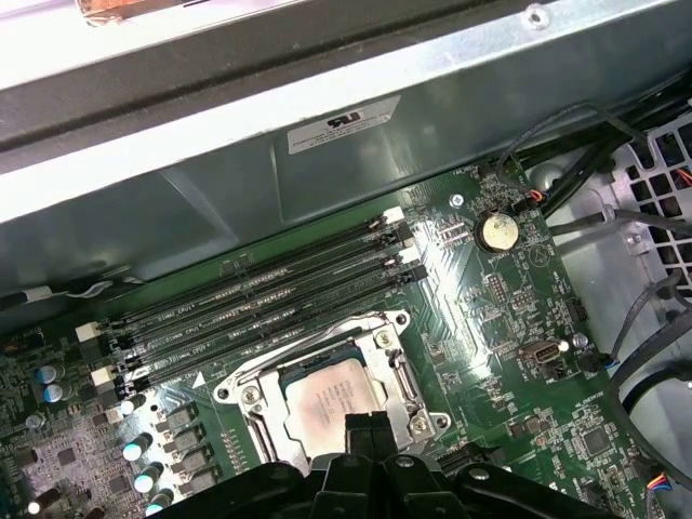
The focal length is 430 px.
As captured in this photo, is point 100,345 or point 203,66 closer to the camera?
point 203,66

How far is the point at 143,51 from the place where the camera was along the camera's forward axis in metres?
0.07

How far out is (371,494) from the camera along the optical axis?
9.6 cm

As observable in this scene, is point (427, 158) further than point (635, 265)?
No

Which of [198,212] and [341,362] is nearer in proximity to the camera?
[198,212]

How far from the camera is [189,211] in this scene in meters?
0.13

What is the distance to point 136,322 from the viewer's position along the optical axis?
201mm

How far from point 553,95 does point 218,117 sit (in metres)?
0.15

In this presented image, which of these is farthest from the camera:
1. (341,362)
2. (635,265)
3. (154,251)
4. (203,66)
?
(635,265)

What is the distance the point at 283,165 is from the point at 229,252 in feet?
0.32

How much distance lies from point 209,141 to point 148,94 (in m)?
0.01

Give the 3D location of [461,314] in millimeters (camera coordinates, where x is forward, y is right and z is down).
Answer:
(223, 61, 26)

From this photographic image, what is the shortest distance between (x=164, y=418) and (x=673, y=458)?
27.9 centimetres

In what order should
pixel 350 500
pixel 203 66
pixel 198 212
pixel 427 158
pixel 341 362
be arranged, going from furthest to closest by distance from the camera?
pixel 341 362 > pixel 427 158 > pixel 198 212 > pixel 350 500 > pixel 203 66

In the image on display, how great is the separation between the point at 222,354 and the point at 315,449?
0.06 m

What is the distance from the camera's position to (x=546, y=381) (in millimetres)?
226

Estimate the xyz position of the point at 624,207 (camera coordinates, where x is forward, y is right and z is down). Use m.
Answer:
(0.256, 0.169, -0.034)

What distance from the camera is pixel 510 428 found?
221mm

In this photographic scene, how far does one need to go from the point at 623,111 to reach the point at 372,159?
0.588ft

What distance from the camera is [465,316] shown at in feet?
0.73

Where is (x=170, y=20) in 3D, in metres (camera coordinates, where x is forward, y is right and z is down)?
(0.241, -0.098, -0.139)

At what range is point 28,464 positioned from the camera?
0.630ft

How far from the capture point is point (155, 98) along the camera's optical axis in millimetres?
66
